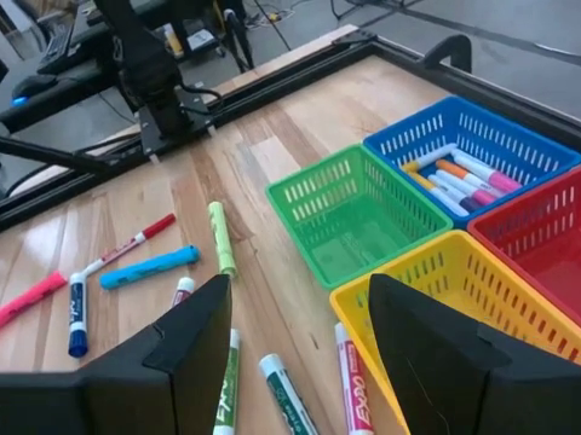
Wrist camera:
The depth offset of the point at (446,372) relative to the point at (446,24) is -2.586 m.
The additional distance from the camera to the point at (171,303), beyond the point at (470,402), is 0.339 m.
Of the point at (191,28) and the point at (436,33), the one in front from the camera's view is the point at (436,33).
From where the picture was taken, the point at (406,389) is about 0.086 m away.
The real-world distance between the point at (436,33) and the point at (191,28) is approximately 1.978 m.
